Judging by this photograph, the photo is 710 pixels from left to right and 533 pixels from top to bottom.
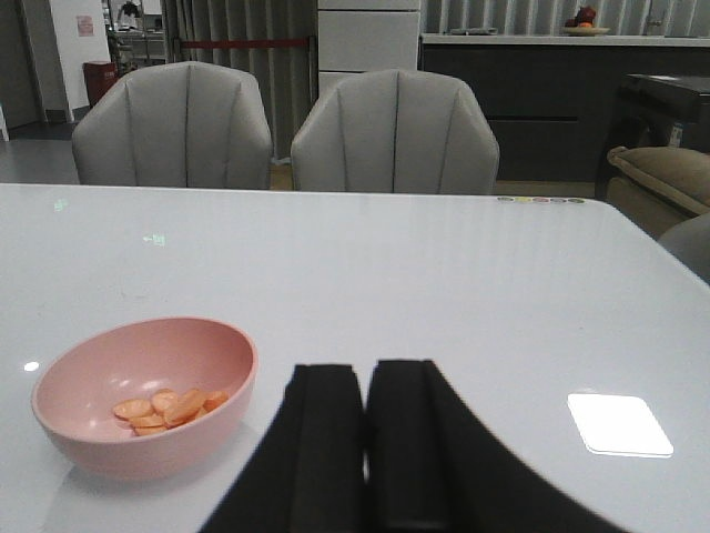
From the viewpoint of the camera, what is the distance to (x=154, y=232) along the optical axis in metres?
0.74

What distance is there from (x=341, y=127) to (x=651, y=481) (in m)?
1.08

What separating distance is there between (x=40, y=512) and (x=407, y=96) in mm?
1170

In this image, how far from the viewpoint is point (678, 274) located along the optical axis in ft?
2.06

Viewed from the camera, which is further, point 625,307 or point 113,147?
point 113,147

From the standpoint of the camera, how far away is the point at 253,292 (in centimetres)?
57.7

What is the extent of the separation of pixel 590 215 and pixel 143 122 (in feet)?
3.53

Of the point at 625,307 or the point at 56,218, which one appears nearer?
the point at 625,307

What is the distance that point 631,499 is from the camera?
33.2 centimetres

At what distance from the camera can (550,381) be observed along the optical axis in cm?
44.0

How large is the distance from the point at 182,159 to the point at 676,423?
50.03 inches

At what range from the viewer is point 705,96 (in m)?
1.55

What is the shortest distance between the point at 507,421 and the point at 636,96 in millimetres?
1879

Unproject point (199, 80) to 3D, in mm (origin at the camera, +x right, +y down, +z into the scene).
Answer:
(-386, -434, 1383)

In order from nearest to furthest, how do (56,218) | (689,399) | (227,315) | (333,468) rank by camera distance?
1. (333,468)
2. (689,399)
3. (227,315)
4. (56,218)

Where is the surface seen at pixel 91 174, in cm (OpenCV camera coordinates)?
(-62.6, -18.7, 132.1)

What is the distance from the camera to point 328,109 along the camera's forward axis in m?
1.28

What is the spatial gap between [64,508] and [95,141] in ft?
3.81

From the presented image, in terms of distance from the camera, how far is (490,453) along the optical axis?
0.271 feet

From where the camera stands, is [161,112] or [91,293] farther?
[161,112]

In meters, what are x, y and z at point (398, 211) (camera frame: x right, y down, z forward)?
(0.070, -0.063, 0.824)

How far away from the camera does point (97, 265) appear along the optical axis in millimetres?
636

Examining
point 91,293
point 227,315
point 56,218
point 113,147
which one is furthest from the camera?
point 113,147
